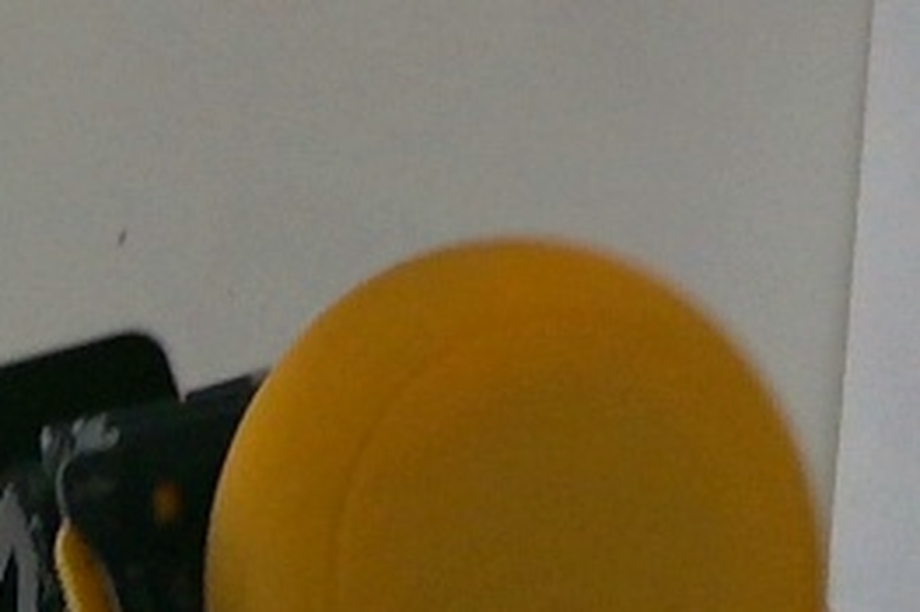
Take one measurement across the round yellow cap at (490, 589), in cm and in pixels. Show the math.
Real span ≈ 3.8 cm
Edges: (204, 589), (823, 589)
Apparent span = 823 - 204 = 619 px
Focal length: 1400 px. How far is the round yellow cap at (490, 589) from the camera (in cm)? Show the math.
Depth = focal length · real span / apparent span = 1400 · 3.8 / 619 = 8.6 cm
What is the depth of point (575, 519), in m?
0.081
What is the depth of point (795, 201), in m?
0.821
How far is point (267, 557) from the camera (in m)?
0.080
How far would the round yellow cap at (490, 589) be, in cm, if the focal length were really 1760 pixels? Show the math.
Depth = focal length · real span / apparent span = 1760 · 3.8 / 619 = 10.8 cm
